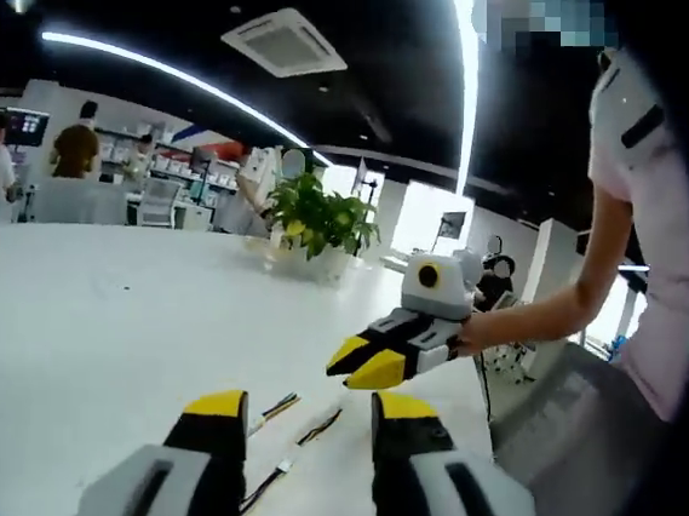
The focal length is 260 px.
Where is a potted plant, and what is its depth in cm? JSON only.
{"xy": [325, 228], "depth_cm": 75.4}
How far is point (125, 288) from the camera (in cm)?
35.7
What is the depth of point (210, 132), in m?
5.28
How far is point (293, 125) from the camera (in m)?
5.00
